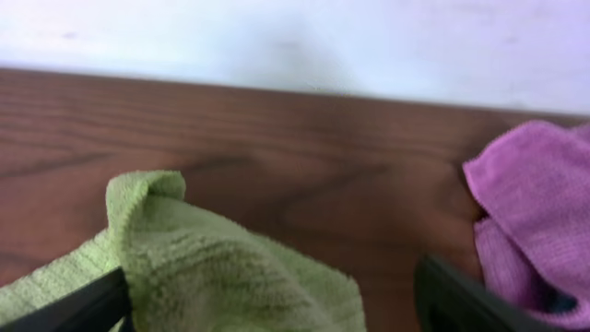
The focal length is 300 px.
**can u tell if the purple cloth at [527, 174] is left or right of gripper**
Right

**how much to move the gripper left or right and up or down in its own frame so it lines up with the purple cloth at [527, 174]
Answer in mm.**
Right by 162 mm and down by 20 mm

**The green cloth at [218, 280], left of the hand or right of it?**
Left

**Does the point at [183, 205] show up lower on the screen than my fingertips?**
No

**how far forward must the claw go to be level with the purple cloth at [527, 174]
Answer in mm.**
113 mm

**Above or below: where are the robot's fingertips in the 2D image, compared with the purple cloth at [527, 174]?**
Below

